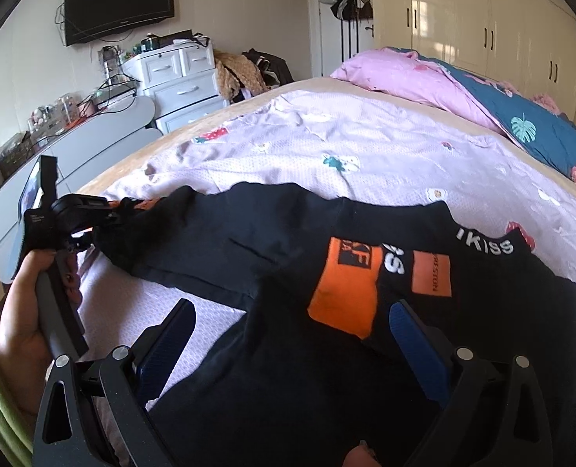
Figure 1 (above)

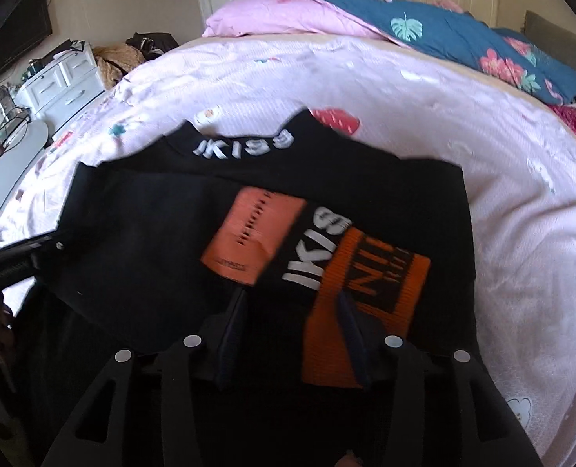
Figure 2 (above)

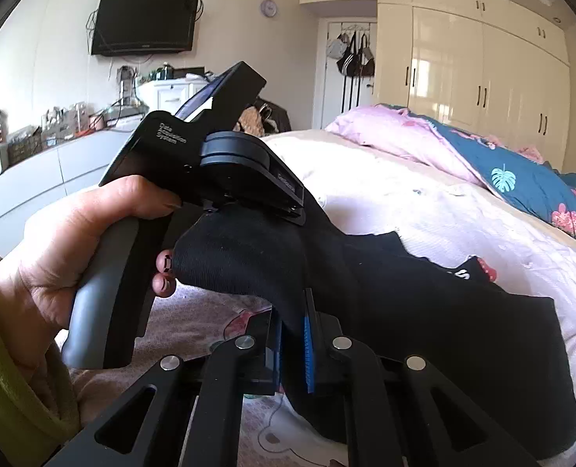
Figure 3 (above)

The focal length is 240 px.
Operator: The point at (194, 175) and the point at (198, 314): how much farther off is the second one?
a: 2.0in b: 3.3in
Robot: b: 3.3in
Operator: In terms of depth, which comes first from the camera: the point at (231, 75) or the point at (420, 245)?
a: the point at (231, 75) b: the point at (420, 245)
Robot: a: the point at (231, 75)
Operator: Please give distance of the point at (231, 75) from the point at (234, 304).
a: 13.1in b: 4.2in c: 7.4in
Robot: c: 7.4in
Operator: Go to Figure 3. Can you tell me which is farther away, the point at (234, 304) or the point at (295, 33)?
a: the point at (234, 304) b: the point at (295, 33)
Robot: b: the point at (295, 33)
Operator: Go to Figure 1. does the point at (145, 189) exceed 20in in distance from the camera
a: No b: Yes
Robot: a: No
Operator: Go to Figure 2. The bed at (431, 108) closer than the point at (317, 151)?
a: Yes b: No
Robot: b: No
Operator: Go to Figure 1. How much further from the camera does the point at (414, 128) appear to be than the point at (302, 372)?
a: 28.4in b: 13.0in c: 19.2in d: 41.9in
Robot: b: 13.0in
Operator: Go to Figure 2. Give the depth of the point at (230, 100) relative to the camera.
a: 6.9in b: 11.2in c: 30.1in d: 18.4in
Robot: b: 11.2in
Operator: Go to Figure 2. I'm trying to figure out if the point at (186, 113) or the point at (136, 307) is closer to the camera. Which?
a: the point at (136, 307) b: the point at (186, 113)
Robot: a: the point at (136, 307)
